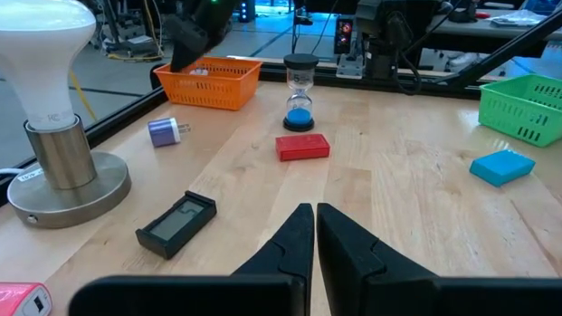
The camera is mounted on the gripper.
further back: the spot at pixel (149,167) or the spot at pixel (64,20) ... The spot at pixel (149,167).
sensor-to-spot at pixel (143,147) distance ... 380 mm.
which nearer the spot at pixel (447,237) or the spot at pixel (129,57) ... The spot at pixel (447,237).
camera range to the spot at pixel (471,196) ... 299 mm.
